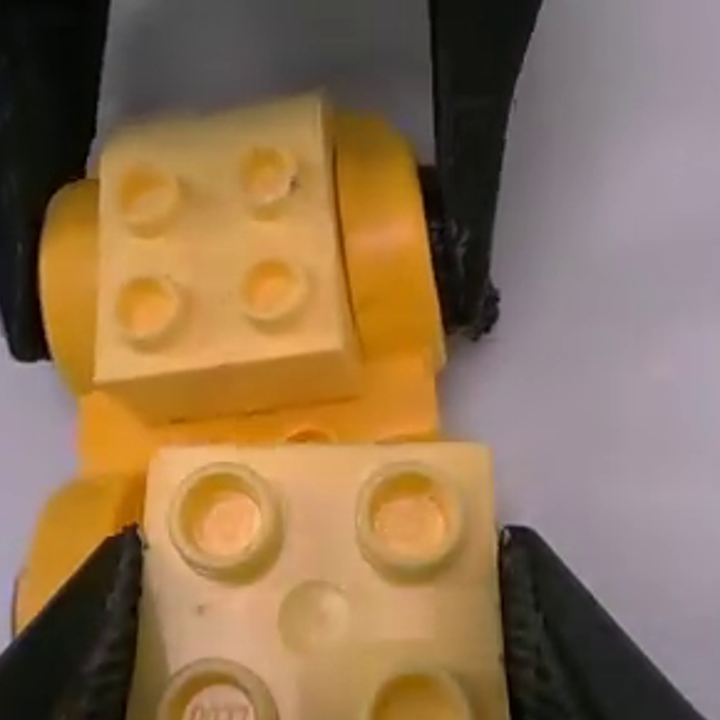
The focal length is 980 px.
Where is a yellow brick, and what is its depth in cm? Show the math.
Position in the image: (319, 671)
Endpoints: (140, 628), (500, 628)
Apparent size = 500 − 140 = 360 px
Physical size ≈ 3.1 cm
Depth = focal length × physical size ÷ apparent size = 980 × 3.1 ÷ 360 = 8.4 cm
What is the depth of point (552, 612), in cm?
7.5
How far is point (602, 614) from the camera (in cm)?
7.3
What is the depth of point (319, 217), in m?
0.127
